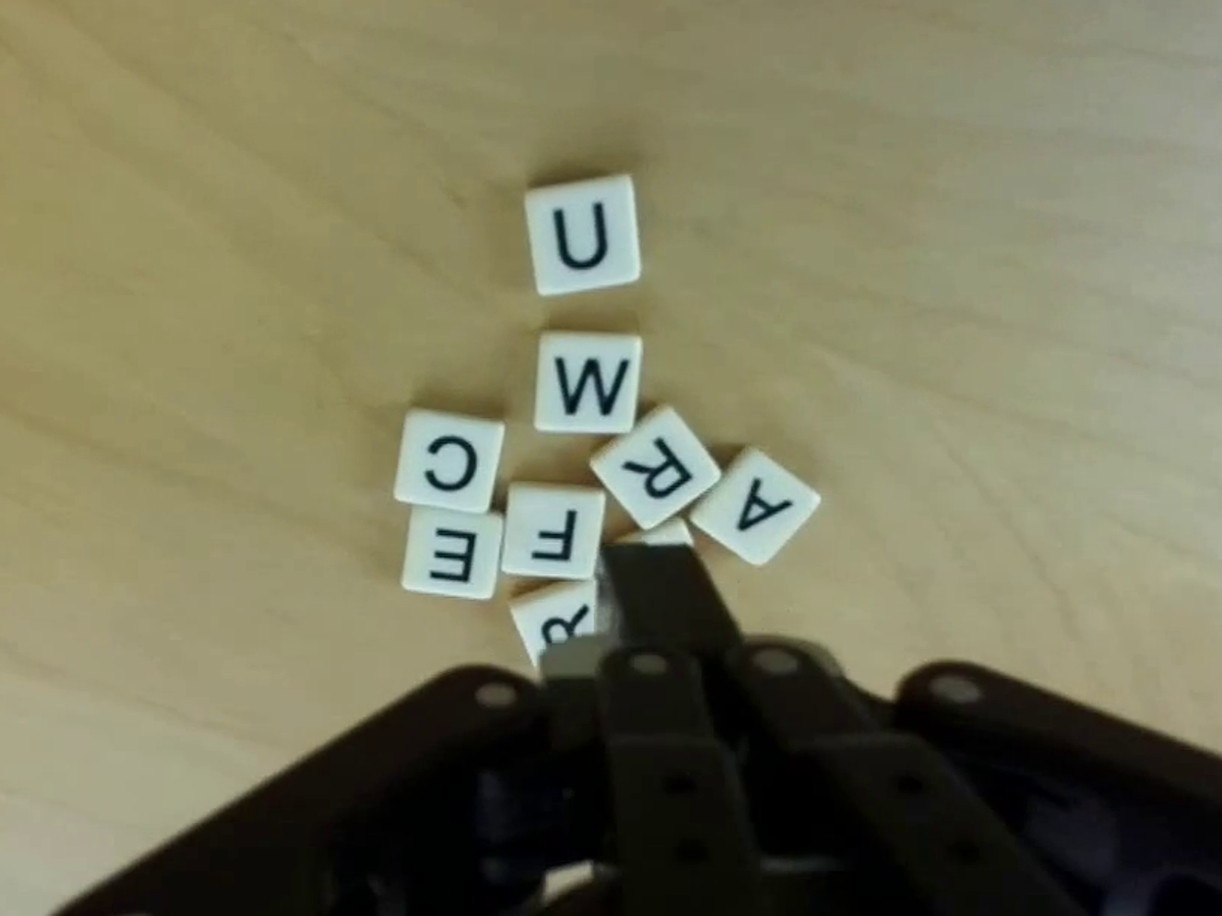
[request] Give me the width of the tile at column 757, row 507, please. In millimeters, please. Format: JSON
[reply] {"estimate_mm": 19}
